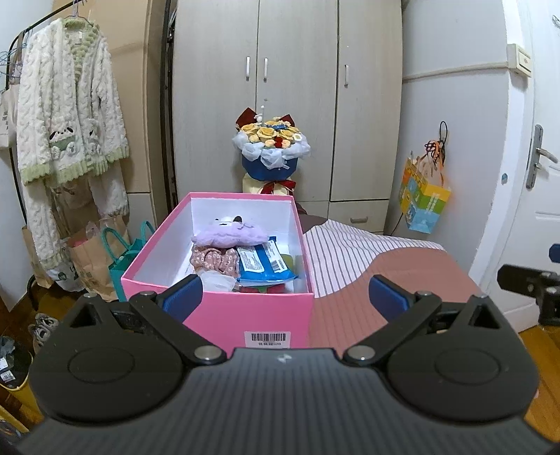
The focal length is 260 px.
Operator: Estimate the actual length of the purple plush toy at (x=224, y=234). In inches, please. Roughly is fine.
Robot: 4 inches
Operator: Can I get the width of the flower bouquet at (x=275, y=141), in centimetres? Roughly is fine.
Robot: 26 centimetres
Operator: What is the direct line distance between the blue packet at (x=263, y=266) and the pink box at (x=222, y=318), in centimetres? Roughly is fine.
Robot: 13 centimetres
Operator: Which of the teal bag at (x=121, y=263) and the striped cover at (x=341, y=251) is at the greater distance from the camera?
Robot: the teal bag
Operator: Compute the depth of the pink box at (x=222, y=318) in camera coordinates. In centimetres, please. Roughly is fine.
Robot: 25 centimetres
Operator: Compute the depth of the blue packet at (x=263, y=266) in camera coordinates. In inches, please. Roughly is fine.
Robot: 15 inches
